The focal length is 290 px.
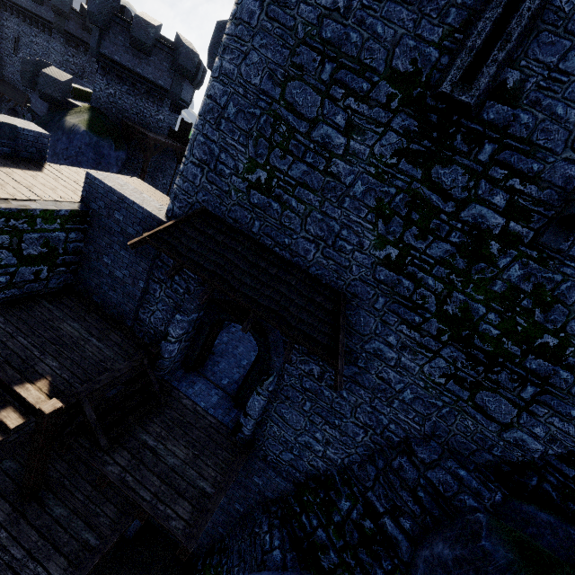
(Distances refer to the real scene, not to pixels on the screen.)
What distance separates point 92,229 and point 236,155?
17.5ft

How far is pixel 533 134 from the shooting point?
511cm

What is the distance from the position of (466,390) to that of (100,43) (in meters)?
28.4

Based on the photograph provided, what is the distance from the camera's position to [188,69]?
20812 millimetres

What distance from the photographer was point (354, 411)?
24.4 feet

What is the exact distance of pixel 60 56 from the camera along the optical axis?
3111 cm

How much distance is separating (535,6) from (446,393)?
285 inches

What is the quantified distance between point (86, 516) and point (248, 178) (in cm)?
954

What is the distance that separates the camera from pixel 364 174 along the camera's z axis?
614 cm

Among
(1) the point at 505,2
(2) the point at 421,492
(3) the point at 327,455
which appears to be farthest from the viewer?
(3) the point at 327,455

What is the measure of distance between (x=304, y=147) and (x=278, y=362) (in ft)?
17.5

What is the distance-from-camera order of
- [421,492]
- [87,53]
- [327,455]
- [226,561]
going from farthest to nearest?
[87,53] → [226,561] → [327,455] → [421,492]

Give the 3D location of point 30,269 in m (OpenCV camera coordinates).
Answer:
(-7.20, -0.52, 8.04)

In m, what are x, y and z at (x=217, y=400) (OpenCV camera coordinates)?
(-2.32, 3.75, 9.57)

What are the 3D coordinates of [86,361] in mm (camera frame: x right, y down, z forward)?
(-5298, 1956, 7586)

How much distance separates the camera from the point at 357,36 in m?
5.64

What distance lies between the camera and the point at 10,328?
7379 mm

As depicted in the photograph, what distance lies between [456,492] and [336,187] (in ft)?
23.8

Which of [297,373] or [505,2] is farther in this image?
[297,373]

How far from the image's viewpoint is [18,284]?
799 cm

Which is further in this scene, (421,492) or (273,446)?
(273,446)

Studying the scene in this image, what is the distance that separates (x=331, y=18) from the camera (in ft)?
18.7
